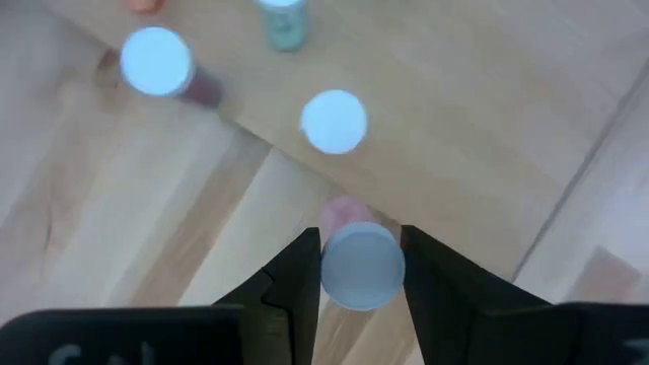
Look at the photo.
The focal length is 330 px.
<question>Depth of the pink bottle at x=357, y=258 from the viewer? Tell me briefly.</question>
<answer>9.7 cm.</answer>
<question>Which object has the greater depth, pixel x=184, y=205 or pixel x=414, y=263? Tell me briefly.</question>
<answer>Pixel x=184, y=205 lies farther out.</answer>
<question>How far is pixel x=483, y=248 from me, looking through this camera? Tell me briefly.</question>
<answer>Around 20.8 cm.</answer>
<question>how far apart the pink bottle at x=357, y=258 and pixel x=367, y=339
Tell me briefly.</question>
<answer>About 18.6 cm, straight-line.</answer>
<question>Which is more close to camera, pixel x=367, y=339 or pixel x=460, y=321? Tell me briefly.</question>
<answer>Pixel x=460, y=321 is in front.</answer>
